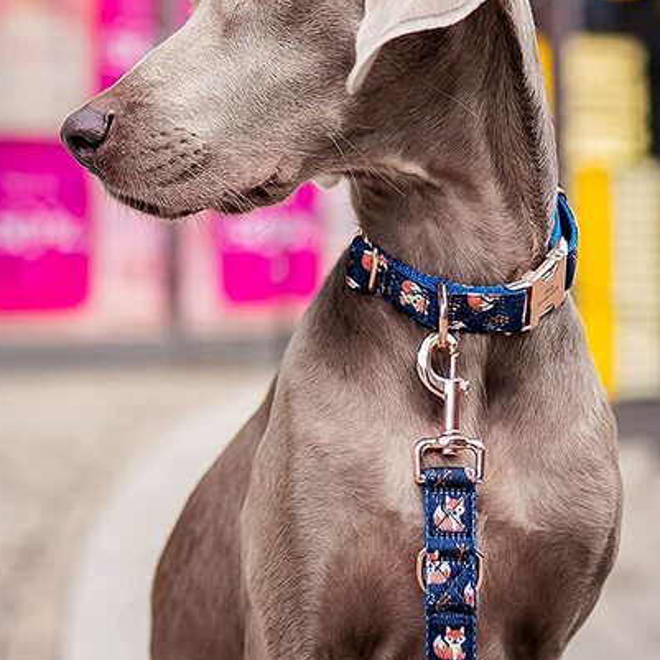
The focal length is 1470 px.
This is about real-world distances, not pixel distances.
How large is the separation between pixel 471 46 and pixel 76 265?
834cm

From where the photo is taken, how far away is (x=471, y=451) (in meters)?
1.76

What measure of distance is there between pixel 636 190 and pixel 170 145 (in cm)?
810

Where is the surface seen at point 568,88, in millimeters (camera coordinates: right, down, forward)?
(1527, -1546, 9444)

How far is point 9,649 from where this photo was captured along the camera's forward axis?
4.08 metres

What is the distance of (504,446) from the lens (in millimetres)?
1817

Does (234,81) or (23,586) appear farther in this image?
(23,586)

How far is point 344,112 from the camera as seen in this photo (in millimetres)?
1826

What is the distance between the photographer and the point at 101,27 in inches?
400

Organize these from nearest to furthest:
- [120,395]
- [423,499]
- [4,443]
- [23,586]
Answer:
[423,499] < [23,586] < [4,443] < [120,395]

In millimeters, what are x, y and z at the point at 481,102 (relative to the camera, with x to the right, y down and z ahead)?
(190, -284, 1854)

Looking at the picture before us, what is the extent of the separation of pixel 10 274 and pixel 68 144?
8268mm

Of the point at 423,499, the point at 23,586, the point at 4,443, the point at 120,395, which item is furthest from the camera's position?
the point at 120,395

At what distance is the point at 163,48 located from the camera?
189 cm

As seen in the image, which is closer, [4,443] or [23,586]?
[23,586]

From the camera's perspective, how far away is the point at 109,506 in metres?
5.45

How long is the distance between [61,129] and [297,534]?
0.59 meters

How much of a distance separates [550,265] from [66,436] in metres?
5.82

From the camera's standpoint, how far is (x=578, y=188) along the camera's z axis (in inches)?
365

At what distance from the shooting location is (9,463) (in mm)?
6875

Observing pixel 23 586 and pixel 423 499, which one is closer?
pixel 423 499

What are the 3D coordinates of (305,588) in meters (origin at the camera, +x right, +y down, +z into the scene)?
(-0.03, 0.31, 1.76)

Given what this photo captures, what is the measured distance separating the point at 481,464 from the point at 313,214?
8336 millimetres
